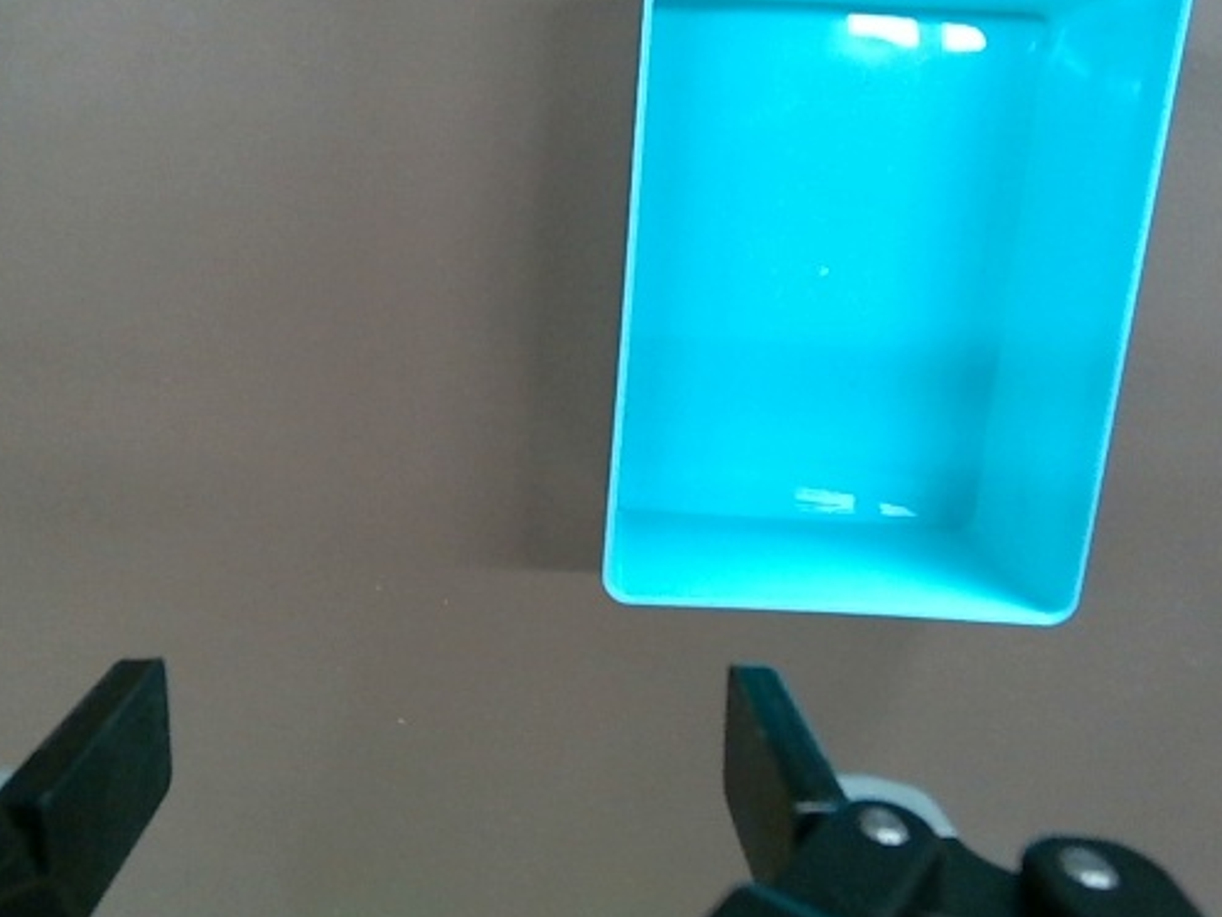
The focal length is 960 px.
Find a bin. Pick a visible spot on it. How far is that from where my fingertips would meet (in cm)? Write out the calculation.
Where the fingertips would meet: pixel (457, 687), depth: about 16.4 cm
Bin: pixel (883, 276), depth: about 54.4 cm
Forward = object depth - fingertip depth = 54.4 - 16.4 = 38.0 cm
Right of the fingertips: about 21.9 cm
Down from the fingertips: about -9.7 cm
Distance = sqrt(forward^2 + right^2 + down^2) = sqrt(38.0^2 + 21.9^2 + (-9.7)^2) = 44.9 cm
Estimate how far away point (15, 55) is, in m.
0.53
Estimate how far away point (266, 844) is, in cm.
63.5
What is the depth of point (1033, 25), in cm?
51.3
